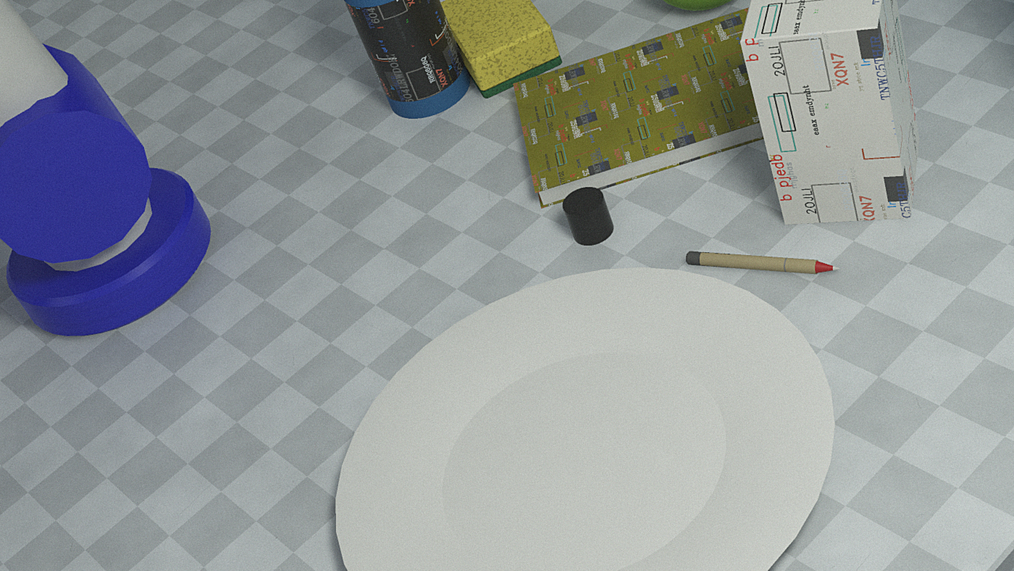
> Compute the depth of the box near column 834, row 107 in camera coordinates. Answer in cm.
81.1
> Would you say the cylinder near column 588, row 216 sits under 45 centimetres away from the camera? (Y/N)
N
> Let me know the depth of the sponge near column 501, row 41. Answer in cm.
104.7
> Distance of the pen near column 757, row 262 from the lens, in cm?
85.3
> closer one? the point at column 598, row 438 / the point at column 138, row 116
point at column 598, row 438
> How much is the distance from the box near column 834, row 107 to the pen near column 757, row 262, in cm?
9.7
